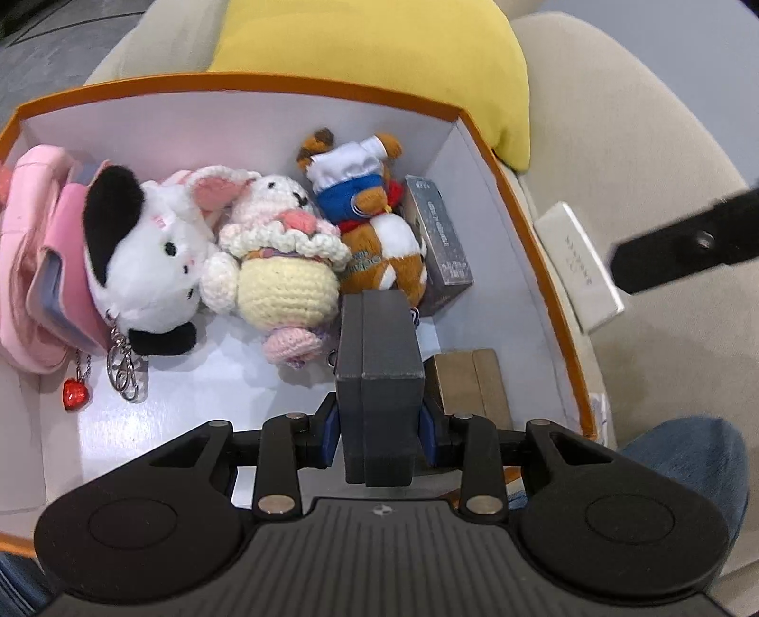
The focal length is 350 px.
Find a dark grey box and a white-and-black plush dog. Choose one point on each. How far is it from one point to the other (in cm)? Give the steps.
Dark grey box: pixel (380, 360), depth ≈ 12.0 cm
White-and-black plush dog: pixel (143, 246), depth ≈ 13.2 cm
Difference in the image plane ≈ 11.9 cm
Depth difference = 13.2 − 12.0 = 1.2 cm
Distance = √(difference in the image plane² + depth difference²) = √(11.9² + 1.2²) = 12.0 cm
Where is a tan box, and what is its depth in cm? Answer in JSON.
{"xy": [469, 384], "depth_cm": 19.1}
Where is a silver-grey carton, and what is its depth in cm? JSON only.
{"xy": [441, 242], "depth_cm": 22.2}
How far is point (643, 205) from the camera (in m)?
0.32
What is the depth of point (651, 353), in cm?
29.5
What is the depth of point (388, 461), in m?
0.13
